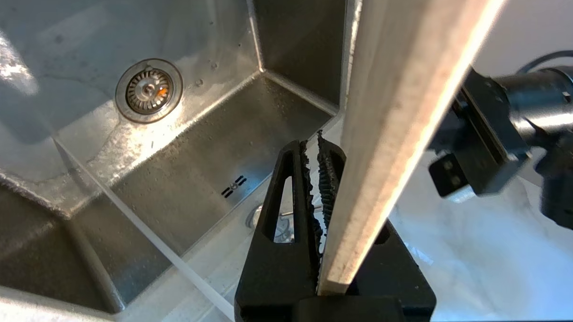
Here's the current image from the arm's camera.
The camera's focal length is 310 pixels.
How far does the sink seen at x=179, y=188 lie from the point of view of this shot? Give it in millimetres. approximately 531 mm
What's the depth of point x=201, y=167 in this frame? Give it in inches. approximately 21.7 in
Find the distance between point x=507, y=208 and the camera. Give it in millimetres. approximately 576 mm
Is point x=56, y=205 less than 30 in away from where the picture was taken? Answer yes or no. yes
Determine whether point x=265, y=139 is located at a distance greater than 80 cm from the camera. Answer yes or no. no
